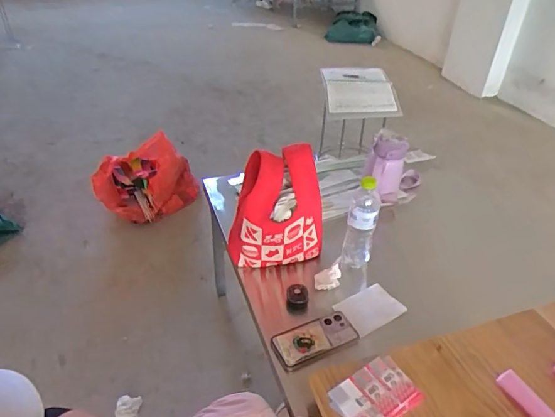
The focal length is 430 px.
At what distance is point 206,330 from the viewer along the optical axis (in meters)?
1.424

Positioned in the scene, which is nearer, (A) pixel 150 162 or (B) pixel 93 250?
(B) pixel 93 250

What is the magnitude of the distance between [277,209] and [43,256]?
1301 mm

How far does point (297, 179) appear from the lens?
97.4cm

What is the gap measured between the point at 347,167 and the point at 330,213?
0.776 feet

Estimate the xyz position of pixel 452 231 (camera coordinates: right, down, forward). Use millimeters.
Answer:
(510, 67, 1253)

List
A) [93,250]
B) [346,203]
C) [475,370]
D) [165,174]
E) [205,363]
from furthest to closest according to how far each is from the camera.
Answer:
1. [165,174]
2. [93,250]
3. [205,363]
4. [346,203]
5. [475,370]

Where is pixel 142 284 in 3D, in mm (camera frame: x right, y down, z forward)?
(-510, 285, 1624)

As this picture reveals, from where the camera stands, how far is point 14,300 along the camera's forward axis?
1.544 m

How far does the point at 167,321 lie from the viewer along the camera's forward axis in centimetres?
144.1

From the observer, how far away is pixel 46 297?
1564mm

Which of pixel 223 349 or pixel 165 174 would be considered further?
pixel 165 174

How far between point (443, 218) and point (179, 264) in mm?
1014

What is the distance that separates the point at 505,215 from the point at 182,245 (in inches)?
48.10

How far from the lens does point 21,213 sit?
1956 millimetres

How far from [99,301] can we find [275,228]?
943 millimetres

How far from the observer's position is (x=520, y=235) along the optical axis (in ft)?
4.014

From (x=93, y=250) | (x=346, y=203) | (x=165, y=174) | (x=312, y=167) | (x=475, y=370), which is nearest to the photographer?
(x=475, y=370)

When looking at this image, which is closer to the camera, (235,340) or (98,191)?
(235,340)

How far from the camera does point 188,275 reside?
164.9 centimetres

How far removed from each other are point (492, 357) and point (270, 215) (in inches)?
19.35

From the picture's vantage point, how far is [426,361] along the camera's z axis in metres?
0.744

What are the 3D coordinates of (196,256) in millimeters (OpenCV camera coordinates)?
(-326, 194, 1740)
